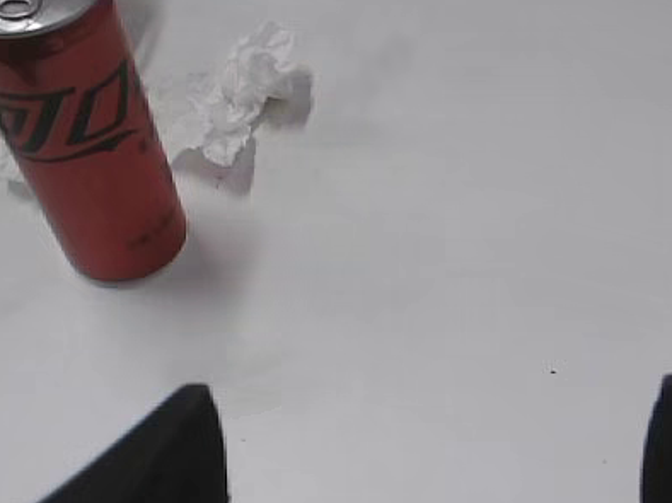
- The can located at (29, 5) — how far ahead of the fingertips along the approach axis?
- About 195 mm, forward only.
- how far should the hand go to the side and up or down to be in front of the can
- About 132 mm to the left and 38 mm up.
